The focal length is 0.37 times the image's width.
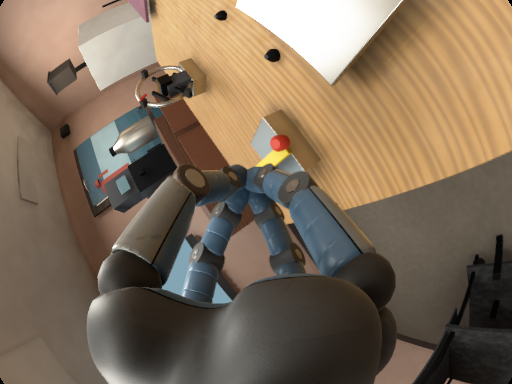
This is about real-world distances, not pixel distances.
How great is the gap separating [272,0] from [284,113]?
220mm

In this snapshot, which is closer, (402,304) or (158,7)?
(158,7)

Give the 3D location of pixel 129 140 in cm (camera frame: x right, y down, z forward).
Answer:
(-120.0, -48.9, 149.0)

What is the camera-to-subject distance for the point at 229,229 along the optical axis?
0.494 feet

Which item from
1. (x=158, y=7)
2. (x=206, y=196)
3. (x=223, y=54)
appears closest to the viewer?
(x=206, y=196)

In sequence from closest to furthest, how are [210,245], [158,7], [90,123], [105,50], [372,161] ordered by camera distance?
1. [210,245]
2. [372,161]
3. [158,7]
4. [105,50]
5. [90,123]

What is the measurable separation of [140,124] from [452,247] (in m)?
2.720

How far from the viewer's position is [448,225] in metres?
0.725

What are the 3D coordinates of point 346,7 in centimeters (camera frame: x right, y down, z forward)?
(9.2, -18.7, 11.2)

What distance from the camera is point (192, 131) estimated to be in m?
1.284

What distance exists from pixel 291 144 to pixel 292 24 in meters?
0.209

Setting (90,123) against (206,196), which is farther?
(90,123)

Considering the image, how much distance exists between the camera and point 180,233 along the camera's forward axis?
0.071m

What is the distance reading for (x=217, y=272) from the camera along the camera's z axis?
0.133 meters

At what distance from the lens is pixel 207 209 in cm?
119.8

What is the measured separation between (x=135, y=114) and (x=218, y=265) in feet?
10.305

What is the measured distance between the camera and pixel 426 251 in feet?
3.093

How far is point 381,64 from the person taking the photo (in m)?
0.156

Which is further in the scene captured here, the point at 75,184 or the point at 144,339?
the point at 75,184

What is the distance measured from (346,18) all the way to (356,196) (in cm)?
28.8

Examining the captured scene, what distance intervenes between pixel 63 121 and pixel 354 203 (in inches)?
171.32

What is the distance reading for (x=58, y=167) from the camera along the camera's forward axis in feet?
6.264

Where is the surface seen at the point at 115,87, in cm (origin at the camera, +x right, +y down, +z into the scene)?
(-259.2, -192.8, 247.1)
